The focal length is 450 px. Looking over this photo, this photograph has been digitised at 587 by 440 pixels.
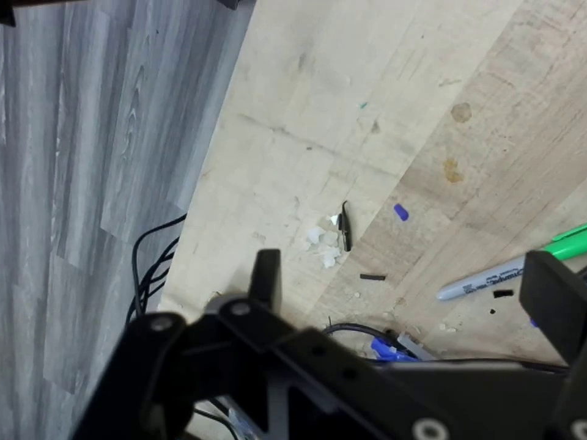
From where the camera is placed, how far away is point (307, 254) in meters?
0.374

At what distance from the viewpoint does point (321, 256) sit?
369mm

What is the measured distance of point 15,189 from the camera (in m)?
2.077

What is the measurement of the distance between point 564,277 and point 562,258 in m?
0.177

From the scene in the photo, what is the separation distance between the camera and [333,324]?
408 millimetres

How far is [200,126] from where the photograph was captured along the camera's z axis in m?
1.542

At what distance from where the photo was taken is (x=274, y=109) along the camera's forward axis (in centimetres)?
31.6

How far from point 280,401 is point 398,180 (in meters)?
0.234

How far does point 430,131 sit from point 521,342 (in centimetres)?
18.9

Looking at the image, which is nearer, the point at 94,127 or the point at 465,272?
the point at 465,272

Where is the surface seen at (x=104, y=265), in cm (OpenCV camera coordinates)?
(-87.8, 21.3, 214.7)

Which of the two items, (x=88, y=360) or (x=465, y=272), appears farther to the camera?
(x=88, y=360)

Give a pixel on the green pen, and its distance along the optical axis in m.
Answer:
[490,275], 0.310 m

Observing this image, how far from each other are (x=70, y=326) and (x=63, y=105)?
135.8 centimetres

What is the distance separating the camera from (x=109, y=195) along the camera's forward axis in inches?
74.09

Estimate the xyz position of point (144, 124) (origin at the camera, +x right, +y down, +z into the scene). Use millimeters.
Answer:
(-524, -337, 1625)

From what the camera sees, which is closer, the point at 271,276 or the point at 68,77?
the point at 271,276

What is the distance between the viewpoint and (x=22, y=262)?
7.775ft
